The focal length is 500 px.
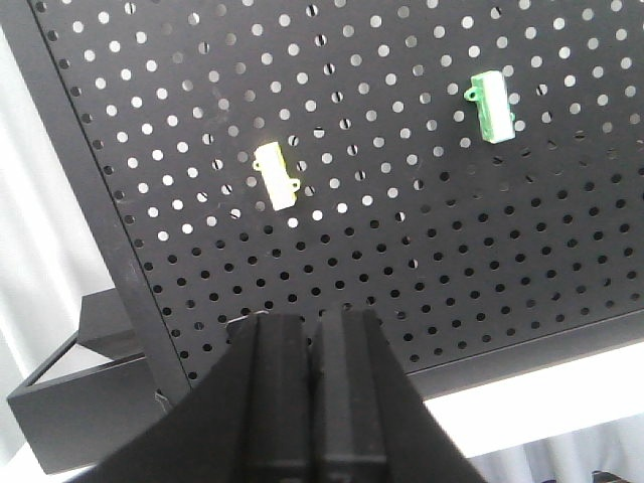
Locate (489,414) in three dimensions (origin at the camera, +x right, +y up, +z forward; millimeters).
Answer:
(110, -121, 309)

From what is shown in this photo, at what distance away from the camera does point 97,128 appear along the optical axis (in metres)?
0.281

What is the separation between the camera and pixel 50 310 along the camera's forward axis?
1050 mm

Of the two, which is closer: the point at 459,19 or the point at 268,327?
the point at 268,327

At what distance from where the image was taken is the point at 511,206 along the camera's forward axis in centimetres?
29.3

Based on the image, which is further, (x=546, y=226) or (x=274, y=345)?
(x=546, y=226)

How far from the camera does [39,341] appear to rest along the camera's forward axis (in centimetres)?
106.2

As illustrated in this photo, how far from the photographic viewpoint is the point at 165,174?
287 millimetres

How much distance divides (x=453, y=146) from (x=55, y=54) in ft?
0.739

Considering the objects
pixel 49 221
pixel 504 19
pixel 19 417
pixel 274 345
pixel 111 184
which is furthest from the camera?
pixel 49 221

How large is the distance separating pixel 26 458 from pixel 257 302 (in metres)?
0.251

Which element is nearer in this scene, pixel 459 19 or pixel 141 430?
pixel 459 19

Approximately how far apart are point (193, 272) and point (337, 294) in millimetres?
89

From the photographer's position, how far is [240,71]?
0.901ft

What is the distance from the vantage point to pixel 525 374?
0.319m

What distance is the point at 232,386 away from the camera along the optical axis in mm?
80

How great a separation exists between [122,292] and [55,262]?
2.719ft

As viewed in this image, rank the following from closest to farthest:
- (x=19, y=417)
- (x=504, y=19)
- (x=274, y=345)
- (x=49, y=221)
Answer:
(x=274, y=345) → (x=504, y=19) → (x=19, y=417) → (x=49, y=221)

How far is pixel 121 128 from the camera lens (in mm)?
282

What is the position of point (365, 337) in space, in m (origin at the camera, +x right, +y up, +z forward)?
(0.011, -0.023, 0.097)

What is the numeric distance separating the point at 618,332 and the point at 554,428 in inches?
2.85

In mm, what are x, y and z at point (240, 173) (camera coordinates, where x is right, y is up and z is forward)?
(-41, 26, 288)

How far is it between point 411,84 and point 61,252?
3.095 ft
